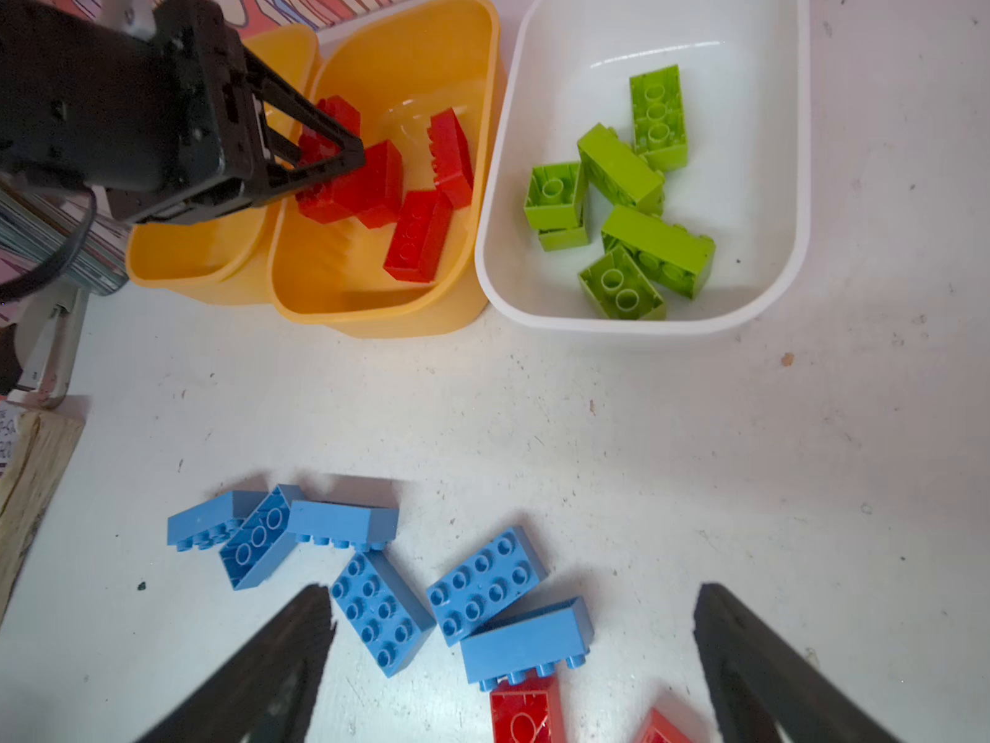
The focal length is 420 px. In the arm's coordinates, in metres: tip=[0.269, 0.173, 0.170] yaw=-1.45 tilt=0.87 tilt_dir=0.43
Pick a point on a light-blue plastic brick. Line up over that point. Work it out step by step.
Light-blue plastic brick: at (516, 646)
Where the gripper would land: (601, 559)
Error right in the image ≈ -0.041 m
Error up in the image ≈ -0.036 m
Image right, in the arm's axes = (cos(yaw), sin(yaw)) = (cos(-1.45), sin(-1.45)) = (0.121, -0.993)
Image up, in the arm's axes = (-sin(yaw), cos(yaw)) = (0.993, 0.121)
Move = error right * image right + error up * image up = -0.041 * (0.121, -0.993) + (-0.036) * (0.993, 0.121) = (-0.041, 0.036) m
Goal = tip + move = (0.269, 0.173) + (-0.041, 0.036) = (0.228, 0.209) m
Distance to move = sqrt((-0.041)^2 + 0.036^2) = 0.055 m
Lined up before the move (within 0.02 m)? 0.055 >= 0.02, so no
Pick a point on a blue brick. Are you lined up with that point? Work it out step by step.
Blue brick: at (504, 571)
Where the gripper would land: (601, 559)
Error right in the image ≈ -0.051 m
Error up in the image ≈ -0.005 m
Image right, in the arm's axes = (cos(yaw), sin(yaw)) = (cos(-1.45), sin(-1.45)) = (0.121, -0.993)
Image up, in the arm's axes = (-sin(yaw), cos(yaw)) = (0.993, 0.121)
Move = error right * image right + error up * image up = -0.051 * (0.121, -0.993) + (-0.005) * (0.993, 0.121) = (-0.011, 0.050) m
Goal = tip + move = (0.269, 0.173) + (-0.011, 0.050) = (0.258, 0.223) m
Distance to move = sqrt((-0.011)^2 + 0.050^2) = 0.051 m
Lined up (within 0.02 m)? 0.051 >= 0.02, so no
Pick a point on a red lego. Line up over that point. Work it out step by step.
Red lego: at (417, 241)
Where the gripper would land: (601, 559)
Error right in the image ≈ -0.113 m
Error up in the image ≈ 0.206 m
Image right, in the arm's axes = (cos(yaw), sin(yaw)) = (cos(-1.45), sin(-1.45)) = (0.121, -0.993)
Image up, in the arm's axes = (-sin(yaw), cos(yaw)) = (0.993, 0.121)
Move = error right * image right + error up * image up = -0.113 * (0.121, -0.993) + 0.206 * (0.993, 0.121) = (0.191, 0.137) m
Goal = tip + move = (0.269, 0.173) + (0.191, 0.137) = (0.460, 0.310) m
Distance to move = sqrt(0.191^2 + 0.137^2) = 0.235 m
Lined up before the move (within 0.02 m)? 0.235 >= 0.02, so no
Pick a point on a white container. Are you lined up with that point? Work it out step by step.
White container: at (736, 44)
Where the gripper would land: (601, 559)
Error right in the image ≈ 0.121 m
Error up in the image ≈ 0.308 m
Image right, in the arm's axes = (cos(yaw), sin(yaw)) = (cos(-1.45), sin(-1.45)) = (0.121, -0.993)
Image up, in the arm's axes = (-sin(yaw), cos(yaw)) = (0.993, 0.121)
Move = error right * image right + error up * image up = 0.121 * (0.121, -0.993) + 0.308 * (0.993, 0.121) = (0.320, -0.083) m
Goal = tip + move = (0.269, 0.173) + (0.320, -0.083) = (0.589, 0.090) m
Distance to move = sqrt(0.320^2 + (-0.083)^2) = 0.331 m
Lined up (within 0.02 m)? 0.331 >= 0.02, so no
